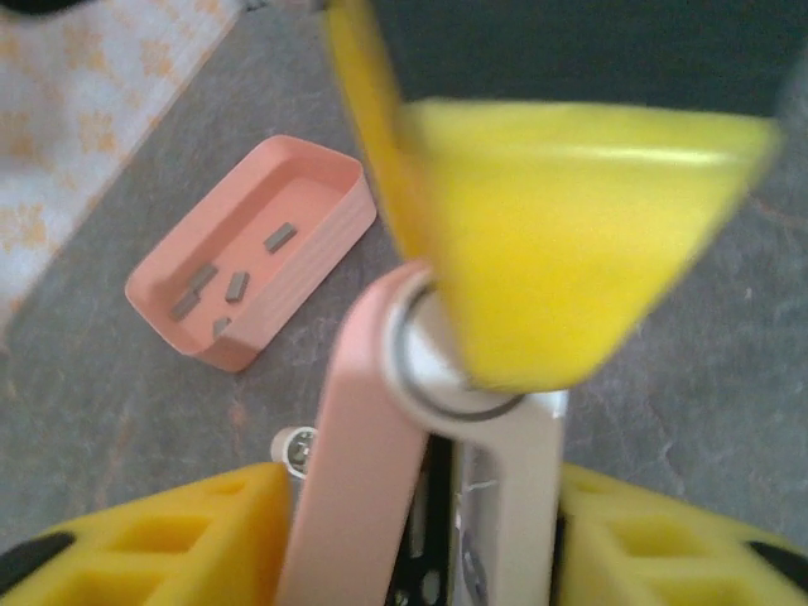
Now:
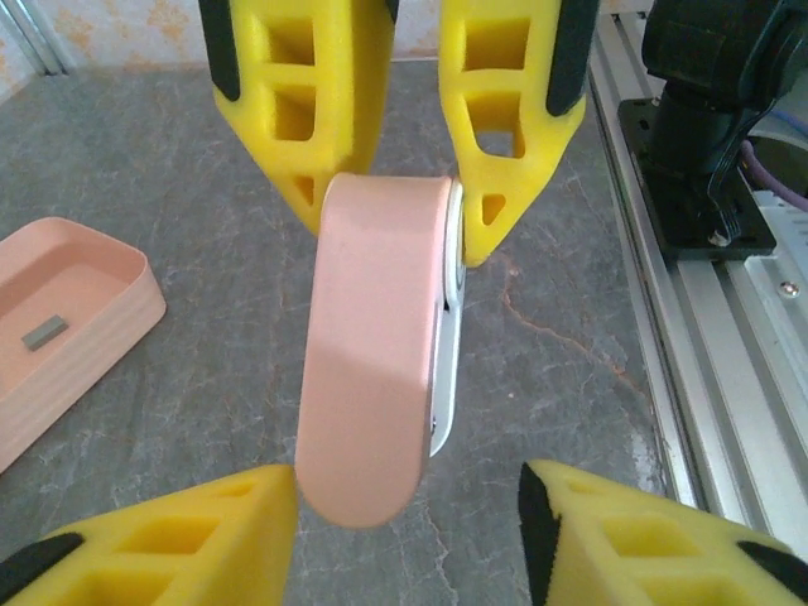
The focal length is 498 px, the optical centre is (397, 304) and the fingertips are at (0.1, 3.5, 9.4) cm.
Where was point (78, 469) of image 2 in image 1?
[319, 348]
